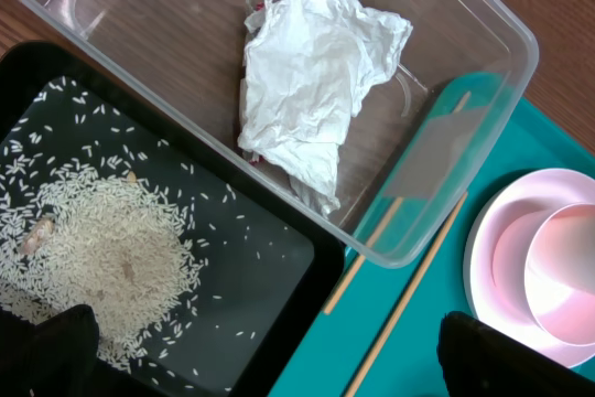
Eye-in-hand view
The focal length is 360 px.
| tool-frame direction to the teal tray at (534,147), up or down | Down |
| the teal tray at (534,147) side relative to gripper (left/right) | Right |
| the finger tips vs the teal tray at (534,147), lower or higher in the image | Lower |
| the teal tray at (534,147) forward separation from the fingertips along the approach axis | 26.4 centimeters |
